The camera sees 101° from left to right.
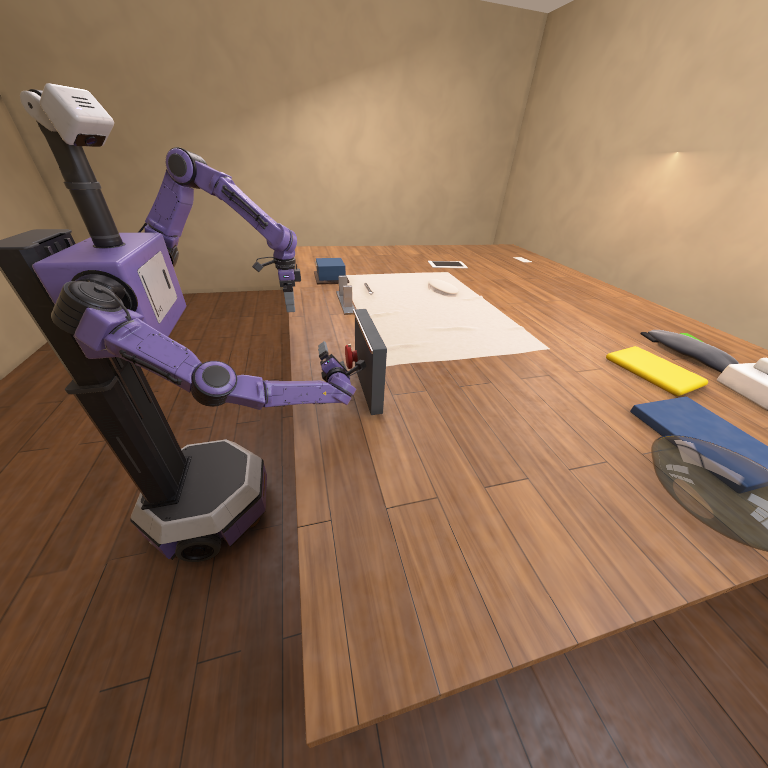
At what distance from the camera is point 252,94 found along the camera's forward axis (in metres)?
2.839

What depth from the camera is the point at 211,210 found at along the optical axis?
326.0 centimetres

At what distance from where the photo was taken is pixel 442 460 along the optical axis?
92.9cm

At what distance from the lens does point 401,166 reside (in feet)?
11.350

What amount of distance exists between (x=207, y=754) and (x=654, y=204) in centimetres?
376.9

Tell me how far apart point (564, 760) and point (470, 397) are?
3.666ft

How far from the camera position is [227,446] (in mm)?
1512

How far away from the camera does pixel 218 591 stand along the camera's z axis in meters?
1.237

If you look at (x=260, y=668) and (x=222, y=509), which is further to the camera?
(x=222, y=509)

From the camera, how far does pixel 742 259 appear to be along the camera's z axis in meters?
1.903

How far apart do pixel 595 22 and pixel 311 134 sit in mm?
2583

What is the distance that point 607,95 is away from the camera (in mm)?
2568

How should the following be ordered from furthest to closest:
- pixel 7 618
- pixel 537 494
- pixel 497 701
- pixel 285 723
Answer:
1. pixel 7 618
2. pixel 497 701
3. pixel 285 723
4. pixel 537 494

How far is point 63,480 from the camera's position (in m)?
1.601

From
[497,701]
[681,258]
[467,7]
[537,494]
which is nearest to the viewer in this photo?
[537,494]

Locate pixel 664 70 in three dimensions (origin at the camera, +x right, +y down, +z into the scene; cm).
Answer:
(195.3, -218.2, 217.5)

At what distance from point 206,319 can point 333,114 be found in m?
2.374

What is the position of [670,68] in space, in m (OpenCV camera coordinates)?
(1.963, -2.162, 2.141)

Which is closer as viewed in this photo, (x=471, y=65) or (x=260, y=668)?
(x=260, y=668)

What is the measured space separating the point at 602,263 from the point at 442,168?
6.721 ft

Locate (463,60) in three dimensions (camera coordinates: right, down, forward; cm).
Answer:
(78.1, -317.8, 307.0)

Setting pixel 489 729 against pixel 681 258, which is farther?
pixel 681 258

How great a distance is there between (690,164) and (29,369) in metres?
4.906
